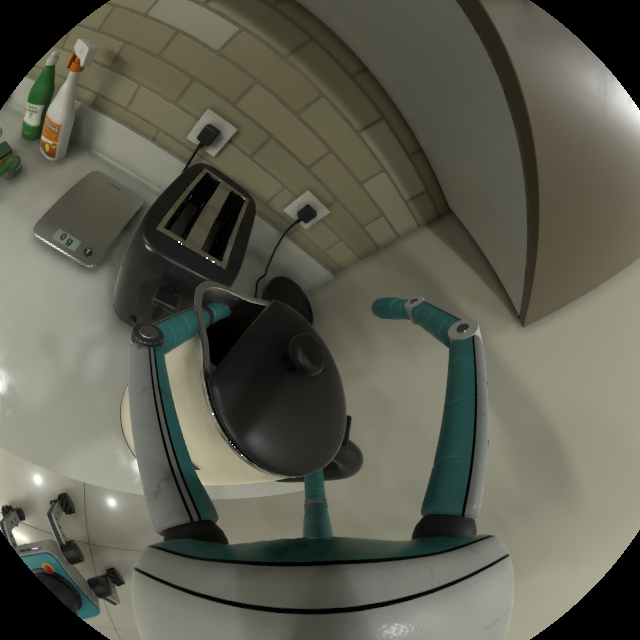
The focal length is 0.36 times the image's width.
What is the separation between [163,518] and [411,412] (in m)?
0.474

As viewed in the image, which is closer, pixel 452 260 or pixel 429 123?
pixel 429 123

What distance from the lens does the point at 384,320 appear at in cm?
55.5

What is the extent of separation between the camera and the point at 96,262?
9.77 inches

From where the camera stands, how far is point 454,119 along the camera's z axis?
0.161 m

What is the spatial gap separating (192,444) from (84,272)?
15.15 inches

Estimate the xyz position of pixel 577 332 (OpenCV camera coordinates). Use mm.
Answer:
(479, 23, 234)

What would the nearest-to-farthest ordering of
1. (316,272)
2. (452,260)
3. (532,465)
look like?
(532,465) < (452,260) < (316,272)

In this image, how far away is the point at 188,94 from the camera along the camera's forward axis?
24.2cm

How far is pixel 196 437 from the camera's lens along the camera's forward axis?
97 millimetres

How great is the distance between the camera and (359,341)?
0.580 meters

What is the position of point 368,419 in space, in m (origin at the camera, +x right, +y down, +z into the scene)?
(0.109, 0.223, 0.476)

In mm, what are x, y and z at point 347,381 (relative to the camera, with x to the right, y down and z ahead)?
(68, 152, 556)

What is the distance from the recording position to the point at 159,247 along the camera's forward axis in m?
0.200

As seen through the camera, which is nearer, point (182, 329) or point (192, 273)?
point (182, 329)

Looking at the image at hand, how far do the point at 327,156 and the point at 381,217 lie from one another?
22.1 cm

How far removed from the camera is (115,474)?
180 mm

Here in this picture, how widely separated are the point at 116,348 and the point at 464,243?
748 millimetres

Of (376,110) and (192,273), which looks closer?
(192,273)

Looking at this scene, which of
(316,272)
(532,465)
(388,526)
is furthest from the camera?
(316,272)

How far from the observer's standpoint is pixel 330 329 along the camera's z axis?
0.664 metres

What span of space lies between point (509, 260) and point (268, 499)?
2.734ft

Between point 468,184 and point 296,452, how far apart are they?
412 millimetres
